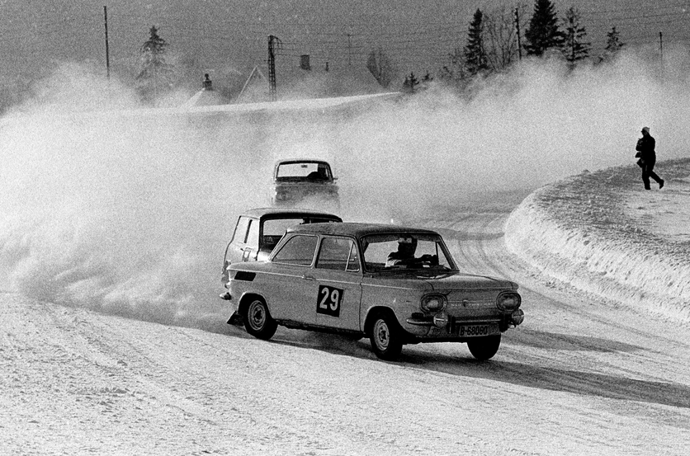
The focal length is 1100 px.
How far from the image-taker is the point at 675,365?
12.6 meters

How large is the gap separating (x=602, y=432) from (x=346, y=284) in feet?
14.0

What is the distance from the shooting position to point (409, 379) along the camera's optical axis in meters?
11.7

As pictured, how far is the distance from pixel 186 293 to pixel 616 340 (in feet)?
21.7

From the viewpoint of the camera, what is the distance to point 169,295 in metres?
17.0

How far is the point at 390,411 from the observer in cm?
1024

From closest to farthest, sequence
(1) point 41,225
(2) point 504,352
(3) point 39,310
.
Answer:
(2) point 504,352, (3) point 39,310, (1) point 41,225

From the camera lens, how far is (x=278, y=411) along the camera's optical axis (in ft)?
33.5

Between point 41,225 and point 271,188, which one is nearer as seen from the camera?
point 41,225

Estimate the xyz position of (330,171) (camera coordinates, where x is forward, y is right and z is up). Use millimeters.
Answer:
(28915, -377, 1488)

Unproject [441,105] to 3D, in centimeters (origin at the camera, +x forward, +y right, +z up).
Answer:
(6323, 555, 703)

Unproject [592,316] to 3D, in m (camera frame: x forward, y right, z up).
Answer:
(16.25, 3.66, -1.31)

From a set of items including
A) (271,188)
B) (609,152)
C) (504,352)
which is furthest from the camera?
(609,152)

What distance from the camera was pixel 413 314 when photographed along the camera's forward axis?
39.6ft

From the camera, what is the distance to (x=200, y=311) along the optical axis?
52.7ft

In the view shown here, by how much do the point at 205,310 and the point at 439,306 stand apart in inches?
200

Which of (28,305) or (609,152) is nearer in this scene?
(28,305)

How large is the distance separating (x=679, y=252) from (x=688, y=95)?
5863 cm

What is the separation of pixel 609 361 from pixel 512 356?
115cm

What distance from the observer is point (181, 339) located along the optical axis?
1397 cm

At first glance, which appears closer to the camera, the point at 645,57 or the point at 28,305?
the point at 28,305

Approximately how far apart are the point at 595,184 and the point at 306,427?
2716 centimetres

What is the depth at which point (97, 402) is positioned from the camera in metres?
10.5
